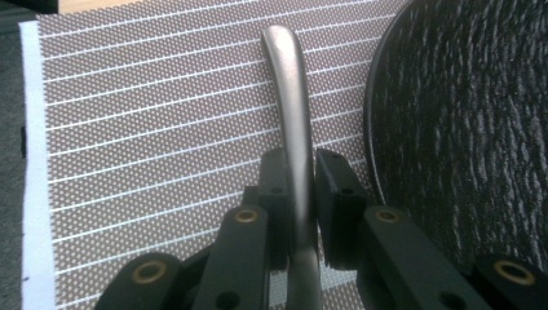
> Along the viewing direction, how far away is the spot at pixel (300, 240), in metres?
0.089 metres.
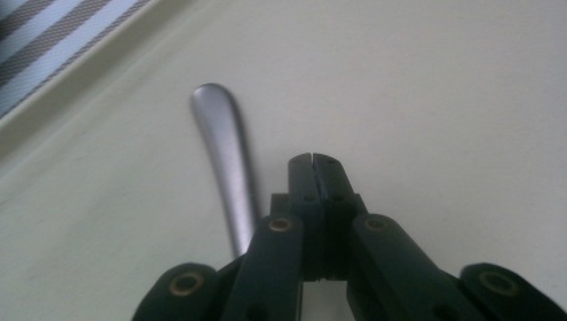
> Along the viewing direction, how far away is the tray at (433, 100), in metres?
0.135 metres.
